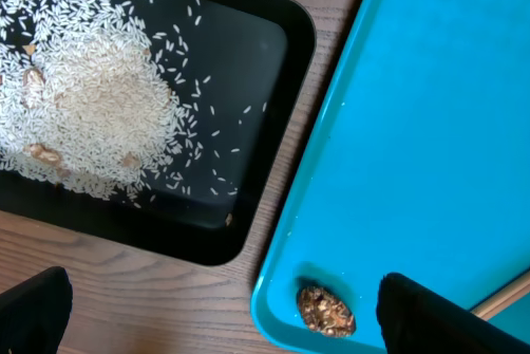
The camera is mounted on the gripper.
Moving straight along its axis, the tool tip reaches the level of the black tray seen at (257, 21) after 0.183 m.
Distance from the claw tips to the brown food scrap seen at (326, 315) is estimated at 0.217 m.
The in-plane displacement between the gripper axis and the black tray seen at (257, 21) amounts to 0.022 m to the right and 0.057 m up.
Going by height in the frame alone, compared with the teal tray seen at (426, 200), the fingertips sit lower.
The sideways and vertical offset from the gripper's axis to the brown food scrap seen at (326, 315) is 0.082 m to the right and 0.159 m down.
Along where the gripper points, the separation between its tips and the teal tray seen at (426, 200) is 0.164 m.
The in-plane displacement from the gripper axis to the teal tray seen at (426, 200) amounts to 0.162 m to the right and 0.074 m down.
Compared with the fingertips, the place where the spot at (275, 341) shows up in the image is lower.
